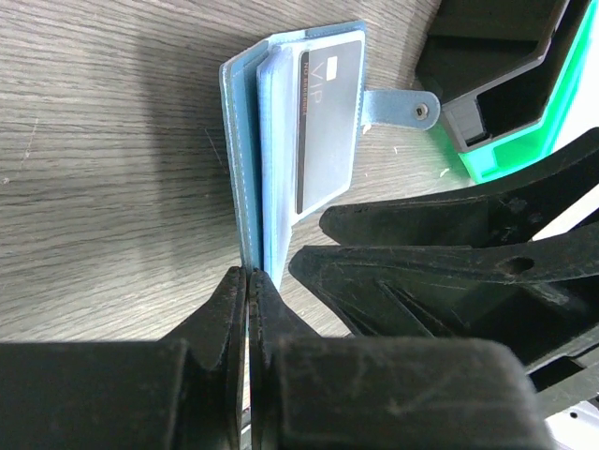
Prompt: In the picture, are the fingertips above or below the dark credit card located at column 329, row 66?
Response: below

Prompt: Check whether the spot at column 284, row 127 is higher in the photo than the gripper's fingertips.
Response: yes

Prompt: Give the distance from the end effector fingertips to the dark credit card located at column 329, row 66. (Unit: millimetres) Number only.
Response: 116

